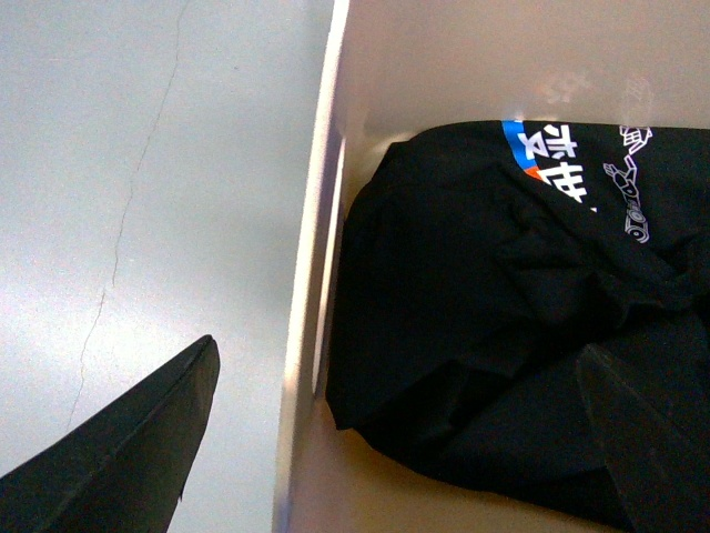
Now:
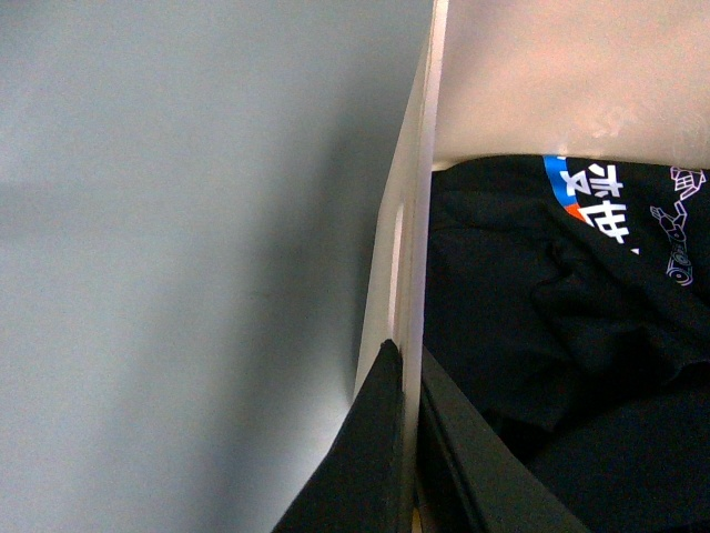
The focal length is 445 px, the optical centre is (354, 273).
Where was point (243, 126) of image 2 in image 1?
[255, 57]
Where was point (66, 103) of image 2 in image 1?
[57, 21]
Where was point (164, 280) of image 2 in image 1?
[166, 221]
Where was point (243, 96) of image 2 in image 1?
[256, 24]
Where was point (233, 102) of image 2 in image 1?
[245, 30]
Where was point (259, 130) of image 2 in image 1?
[272, 62]
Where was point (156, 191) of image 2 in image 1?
[159, 124]
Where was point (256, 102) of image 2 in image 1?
[270, 32]
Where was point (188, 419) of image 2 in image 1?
hidden
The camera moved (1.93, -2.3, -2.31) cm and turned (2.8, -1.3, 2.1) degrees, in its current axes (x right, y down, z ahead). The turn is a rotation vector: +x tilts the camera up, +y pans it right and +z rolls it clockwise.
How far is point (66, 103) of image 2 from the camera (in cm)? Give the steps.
Match in image 1: (57, 21)
Lens distortion: small
With the camera's turn undone = (57, 21) rotated by (-2.8, 1.3, -2.1) degrees = (70, 63)
Shift in y = 63 - 103 = -40 px
Pixels from centre = 63 - 273 = -210 px
Depth = (focal length · move down - pixels from centre · move ahead) / shift = (445 · (-2.3) - (-210) · (-2.31)) / (-40) = (-1023.5 - 485.1) / (-40) = -1508.6 / (-40) = 37.7 cm
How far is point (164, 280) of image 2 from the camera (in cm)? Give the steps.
Match in image 1: (166, 221)
Lens distortion: small
With the camera's turn undone = (166, 221) rotated by (-2.8, 1.3, -2.1) degrees = (177, 250)
Shift in y = 250 - 280 = -30 px
Pixels from centre = 250 - 273 = -23 px
Depth = (focal length · move down - pixels from centre · move ahead) / shift = (445 · (-2.3) - (-23) · (-2.31)) / (-30) = (-1023.5 - 53.13) / (-30) = -1076.63 / (-30) = 35.9 cm
